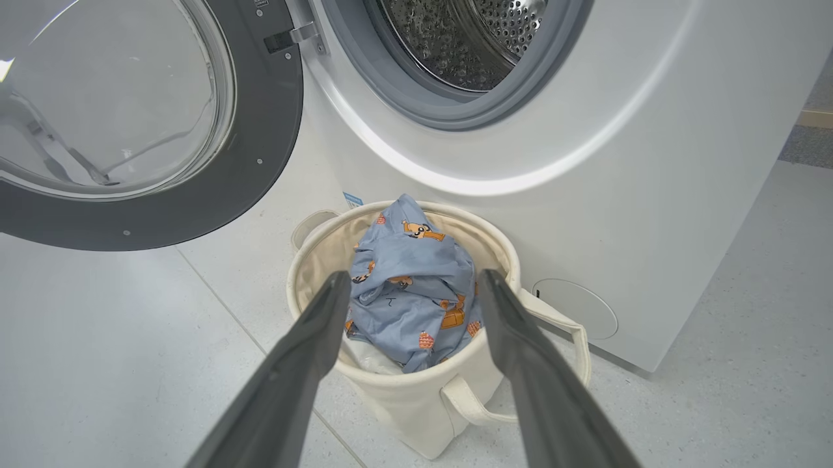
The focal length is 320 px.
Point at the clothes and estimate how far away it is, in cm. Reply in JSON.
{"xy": [410, 285], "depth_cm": 38.2}
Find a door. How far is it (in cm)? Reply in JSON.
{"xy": [131, 110], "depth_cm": 36.9}
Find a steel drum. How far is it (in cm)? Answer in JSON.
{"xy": [474, 38], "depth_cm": 62.3}
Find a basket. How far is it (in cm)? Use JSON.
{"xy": [416, 402], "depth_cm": 29.4}
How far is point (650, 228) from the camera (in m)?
0.286
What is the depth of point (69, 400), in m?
0.641
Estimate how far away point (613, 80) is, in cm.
25.0
